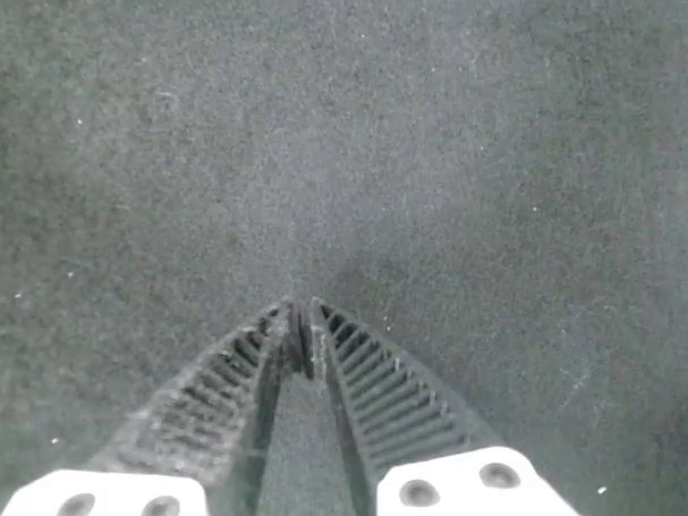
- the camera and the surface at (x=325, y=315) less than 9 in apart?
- yes
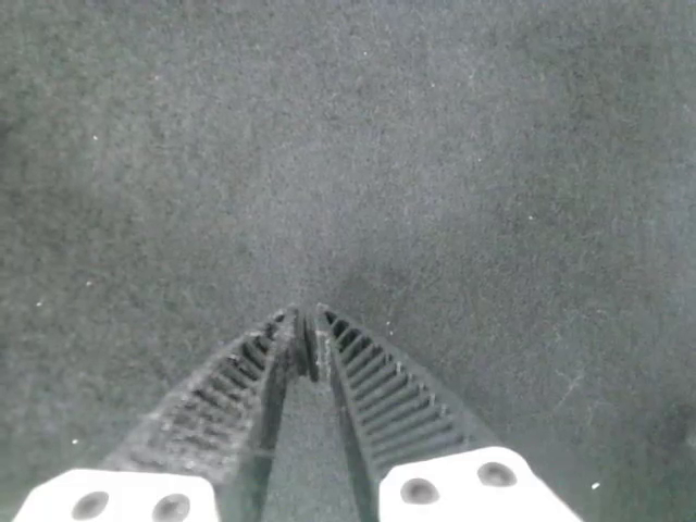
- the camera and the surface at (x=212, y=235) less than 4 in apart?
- no
